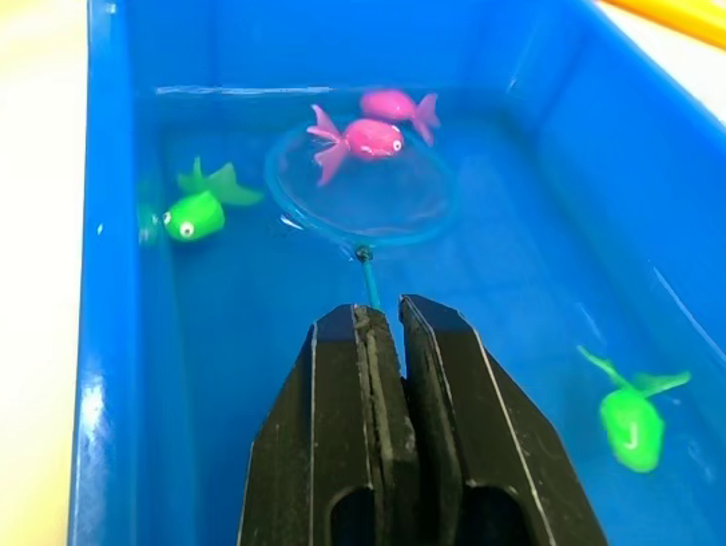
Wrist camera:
the tub at pixel (125, 134) range from camera: 5.2 inches
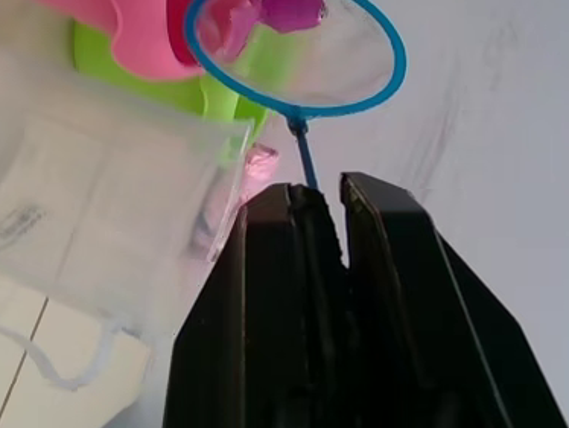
the spot at pixel (406, 143) range from camera: 29.5 inches
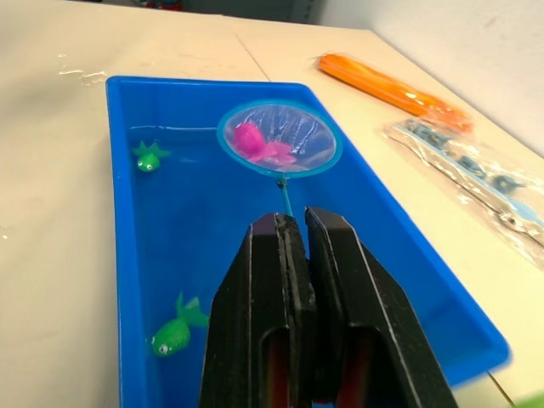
the spot at pixel (449, 111) range from camera: 20.8 inches
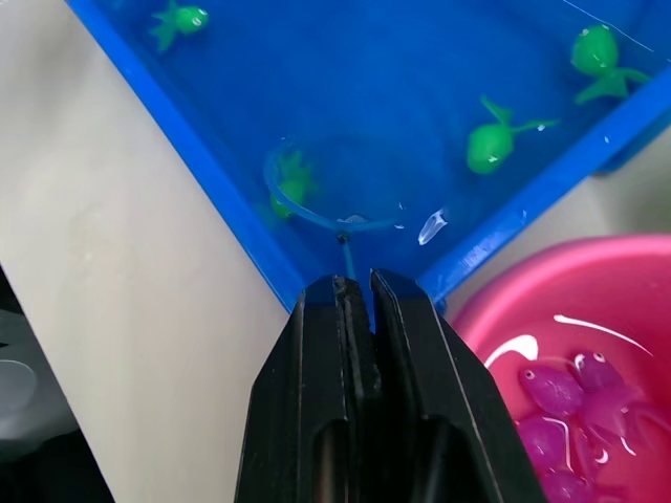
the spot at pixel (513, 230) range from camera: 5.1 inches
